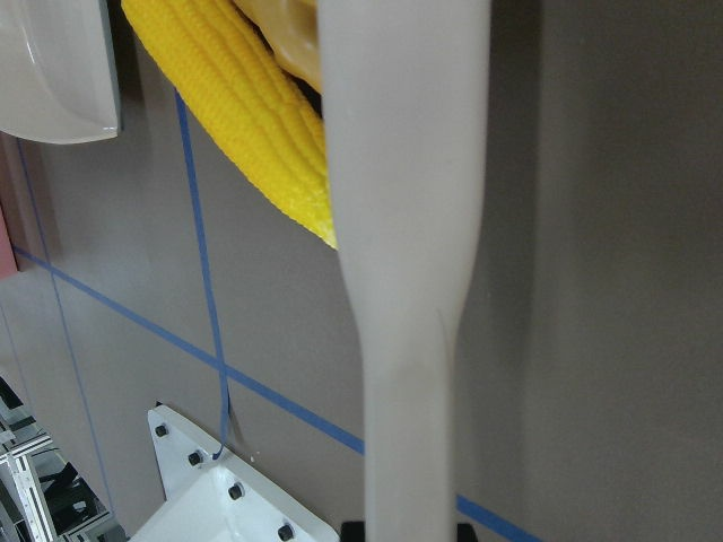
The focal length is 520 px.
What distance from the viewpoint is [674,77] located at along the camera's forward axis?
146mm

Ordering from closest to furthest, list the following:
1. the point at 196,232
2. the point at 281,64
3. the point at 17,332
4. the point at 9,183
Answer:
the point at 281,64 → the point at 196,232 → the point at 9,183 → the point at 17,332

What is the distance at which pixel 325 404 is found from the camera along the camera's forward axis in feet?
1.022

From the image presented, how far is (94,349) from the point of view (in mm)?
617

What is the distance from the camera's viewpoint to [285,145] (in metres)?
0.217

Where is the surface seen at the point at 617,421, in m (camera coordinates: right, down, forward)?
(0.091, 0.054, 0.186)

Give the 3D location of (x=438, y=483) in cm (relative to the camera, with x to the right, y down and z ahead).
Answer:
(1.6, 4.5, 10.9)

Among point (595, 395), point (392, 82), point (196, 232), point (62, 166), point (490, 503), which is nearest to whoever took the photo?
point (392, 82)

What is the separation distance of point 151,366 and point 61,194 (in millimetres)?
211

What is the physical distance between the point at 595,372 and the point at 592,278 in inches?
1.38

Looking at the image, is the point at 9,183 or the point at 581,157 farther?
the point at 9,183

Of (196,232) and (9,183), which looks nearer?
(196,232)

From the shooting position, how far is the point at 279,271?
0.307m

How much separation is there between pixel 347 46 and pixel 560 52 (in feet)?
0.293

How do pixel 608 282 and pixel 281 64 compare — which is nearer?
pixel 608 282

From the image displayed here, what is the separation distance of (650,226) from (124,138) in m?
0.374

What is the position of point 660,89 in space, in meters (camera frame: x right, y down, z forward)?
(0.085, -0.051, 0.149)

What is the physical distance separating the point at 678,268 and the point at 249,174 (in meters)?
0.168

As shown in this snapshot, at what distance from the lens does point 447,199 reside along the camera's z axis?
10.9 centimetres

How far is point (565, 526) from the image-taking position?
214 millimetres

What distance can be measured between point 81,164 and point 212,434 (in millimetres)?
273

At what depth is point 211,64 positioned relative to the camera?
0.224 meters

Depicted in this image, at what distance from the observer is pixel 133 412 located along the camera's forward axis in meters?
0.579
